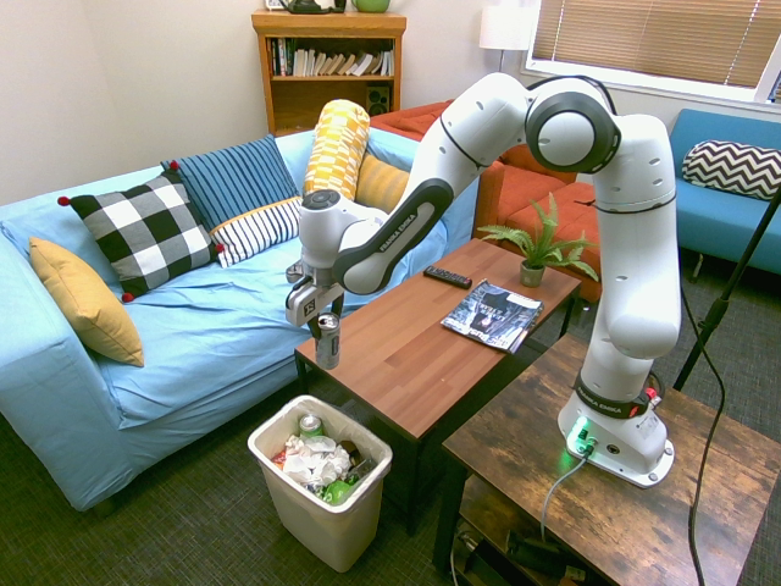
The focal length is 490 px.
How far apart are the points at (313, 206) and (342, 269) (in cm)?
12.5
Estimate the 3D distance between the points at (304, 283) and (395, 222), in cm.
25.8
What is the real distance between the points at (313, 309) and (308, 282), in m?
0.064
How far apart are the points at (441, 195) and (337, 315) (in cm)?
44.5
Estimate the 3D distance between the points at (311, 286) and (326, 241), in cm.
11.8
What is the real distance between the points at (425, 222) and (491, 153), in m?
0.143
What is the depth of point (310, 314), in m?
0.976
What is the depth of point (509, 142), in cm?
73.1
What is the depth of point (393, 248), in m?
0.791
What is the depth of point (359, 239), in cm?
83.3
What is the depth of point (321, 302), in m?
0.990
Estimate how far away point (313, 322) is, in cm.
102.9
